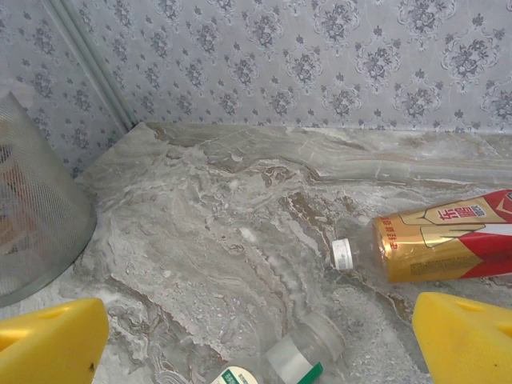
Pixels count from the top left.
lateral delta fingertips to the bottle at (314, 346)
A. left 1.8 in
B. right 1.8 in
B

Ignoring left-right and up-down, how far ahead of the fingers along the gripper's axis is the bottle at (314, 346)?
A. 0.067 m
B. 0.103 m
B

